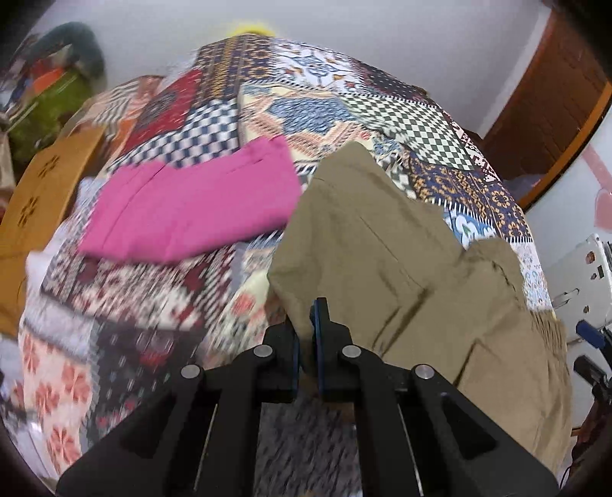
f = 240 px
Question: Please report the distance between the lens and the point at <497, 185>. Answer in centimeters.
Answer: 32.7 cm

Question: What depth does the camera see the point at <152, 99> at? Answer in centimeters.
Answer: 35.6 cm

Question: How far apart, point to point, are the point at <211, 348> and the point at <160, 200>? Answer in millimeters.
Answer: 183 mm

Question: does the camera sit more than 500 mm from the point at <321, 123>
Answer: no

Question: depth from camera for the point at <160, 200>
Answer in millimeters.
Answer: 225 mm

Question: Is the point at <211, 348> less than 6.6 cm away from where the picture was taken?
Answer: no

